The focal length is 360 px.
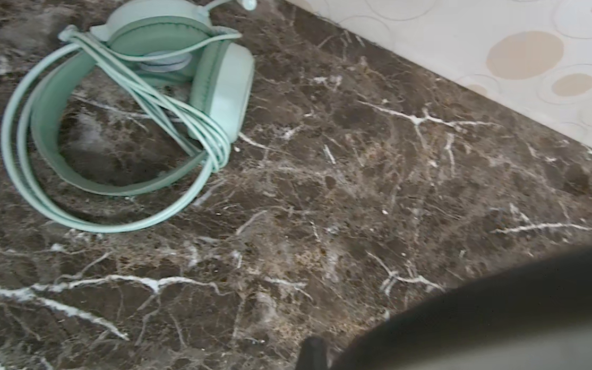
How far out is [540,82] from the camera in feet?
1.752

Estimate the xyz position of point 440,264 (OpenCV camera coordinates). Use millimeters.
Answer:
(202, 102, 482)

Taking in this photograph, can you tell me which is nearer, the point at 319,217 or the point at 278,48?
the point at 319,217

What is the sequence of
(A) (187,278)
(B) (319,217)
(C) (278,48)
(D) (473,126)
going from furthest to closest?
(D) (473,126), (C) (278,48), (B) (319,217), (A) (187,278)

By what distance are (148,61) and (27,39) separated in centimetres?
14.6

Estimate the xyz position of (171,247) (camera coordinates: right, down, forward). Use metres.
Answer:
(-0.123, 0.057, 0.383)

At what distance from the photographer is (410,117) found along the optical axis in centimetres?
52.0

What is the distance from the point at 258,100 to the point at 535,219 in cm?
48.6

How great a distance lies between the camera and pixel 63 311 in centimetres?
34.7

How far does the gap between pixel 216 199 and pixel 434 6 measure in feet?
1.212

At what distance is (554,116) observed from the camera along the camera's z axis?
0.602 m

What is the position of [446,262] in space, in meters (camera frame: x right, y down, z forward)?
(0.212, 0.100, 0.486)

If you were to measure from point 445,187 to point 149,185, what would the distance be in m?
0.394

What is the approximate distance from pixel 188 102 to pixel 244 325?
218mm

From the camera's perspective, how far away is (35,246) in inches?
13.78

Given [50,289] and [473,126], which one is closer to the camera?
[50,289]

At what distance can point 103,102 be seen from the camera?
39.0cm

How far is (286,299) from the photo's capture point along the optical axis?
1.339 ft

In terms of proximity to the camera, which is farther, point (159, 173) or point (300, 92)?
point (300, 92)

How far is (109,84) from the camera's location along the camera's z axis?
39.7cm

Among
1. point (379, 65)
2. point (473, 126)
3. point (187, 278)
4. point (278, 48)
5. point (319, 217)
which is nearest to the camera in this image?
point (187, 278)

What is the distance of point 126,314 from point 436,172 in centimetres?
41.7

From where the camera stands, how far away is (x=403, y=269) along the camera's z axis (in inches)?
18.19
